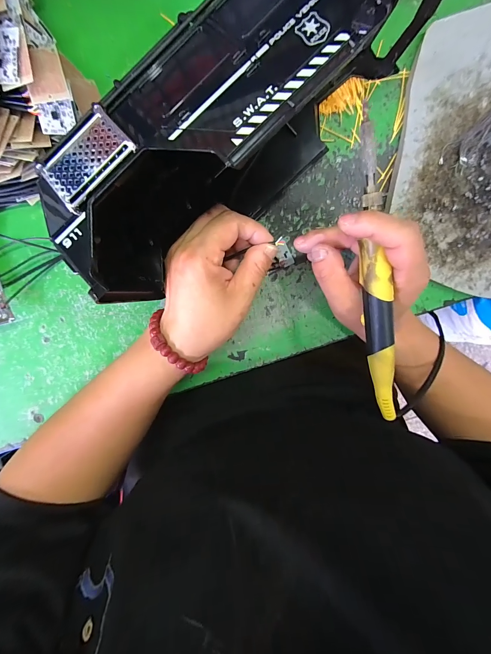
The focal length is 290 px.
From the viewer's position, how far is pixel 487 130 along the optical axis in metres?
0.243

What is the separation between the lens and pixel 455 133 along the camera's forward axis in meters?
0.242

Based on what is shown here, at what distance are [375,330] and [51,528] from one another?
0.866 feet

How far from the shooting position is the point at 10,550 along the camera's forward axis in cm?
20.1

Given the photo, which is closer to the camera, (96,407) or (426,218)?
(96,407)

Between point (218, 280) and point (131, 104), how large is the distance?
4.43 inches

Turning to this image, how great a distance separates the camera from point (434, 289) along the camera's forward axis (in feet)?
0.960

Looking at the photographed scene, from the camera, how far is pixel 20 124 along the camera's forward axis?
0.587ft

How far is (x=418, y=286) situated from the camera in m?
0.192

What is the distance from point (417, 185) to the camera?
252 mm

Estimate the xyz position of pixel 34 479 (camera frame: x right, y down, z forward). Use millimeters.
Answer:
(-156, 107, 230)

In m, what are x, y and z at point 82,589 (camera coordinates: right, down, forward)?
(-0.095, 0.146, 0.192)

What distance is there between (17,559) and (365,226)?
0.287 meters

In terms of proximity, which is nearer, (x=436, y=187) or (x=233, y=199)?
(x=233, y=199)

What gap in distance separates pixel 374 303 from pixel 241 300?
0.296 feet

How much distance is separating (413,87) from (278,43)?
0.596 ft

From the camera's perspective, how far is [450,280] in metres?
0.282

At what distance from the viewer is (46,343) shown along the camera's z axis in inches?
10.49

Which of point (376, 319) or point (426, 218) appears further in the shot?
point (426, 218)

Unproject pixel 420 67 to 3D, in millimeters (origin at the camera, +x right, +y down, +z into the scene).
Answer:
(153, -229, 222)

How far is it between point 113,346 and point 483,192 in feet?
1.230
